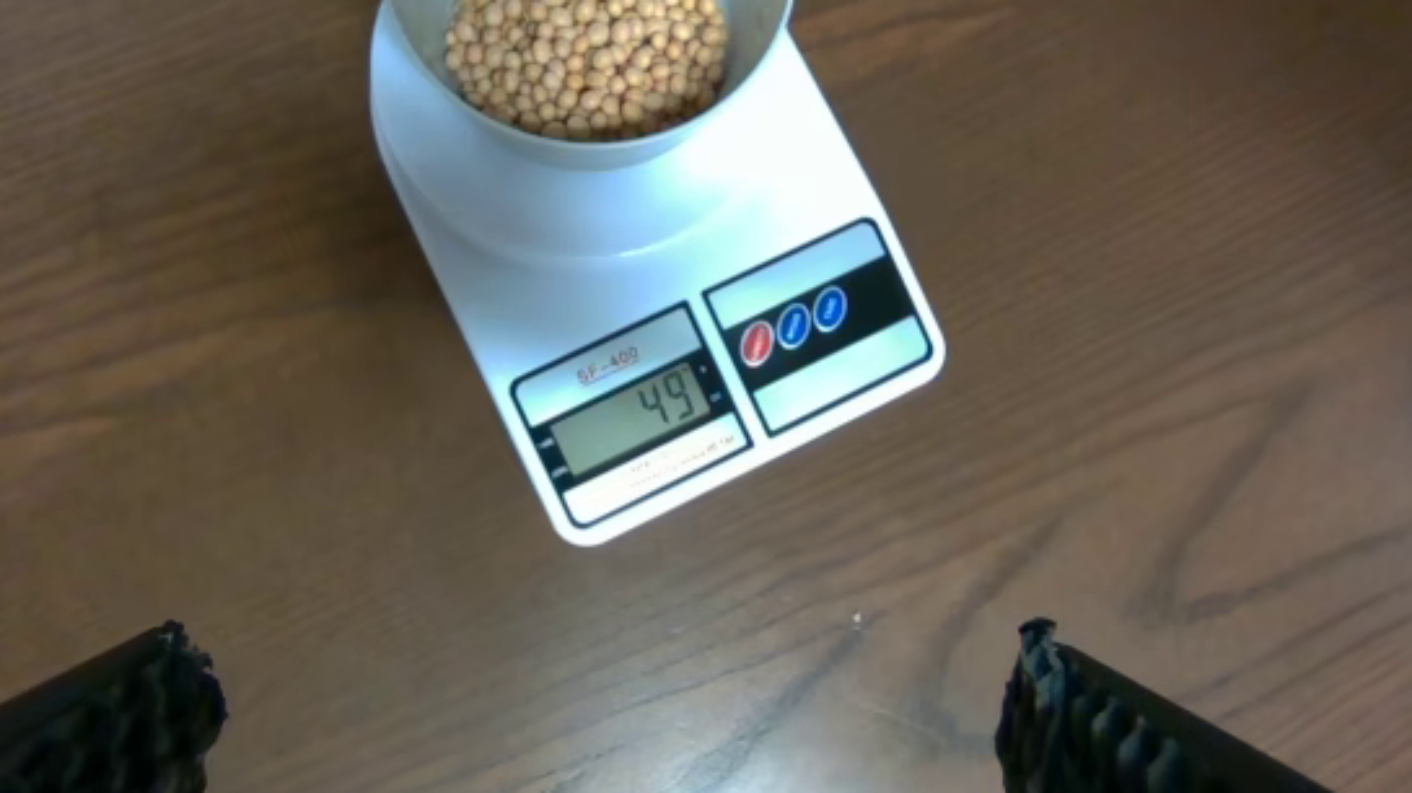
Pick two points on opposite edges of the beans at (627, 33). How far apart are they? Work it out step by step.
Actual size ≈ 9.2 cm
Edges: (446, 33), (729, 33)
Size in the image = 729 - 446 = 283 px
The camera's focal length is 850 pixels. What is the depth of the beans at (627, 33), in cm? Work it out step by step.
Depth = focal length * actual size / size in the image = 850 * 9.2 / 283 = 27.6 cm
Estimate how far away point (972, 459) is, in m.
0.307
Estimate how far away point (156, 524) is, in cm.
29.0
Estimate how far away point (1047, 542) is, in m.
0.303
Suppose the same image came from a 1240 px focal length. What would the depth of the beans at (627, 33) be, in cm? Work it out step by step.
Depth = focal length * actual size / size in the image = 1240 * 9.2 / 283 = 40.3 cm
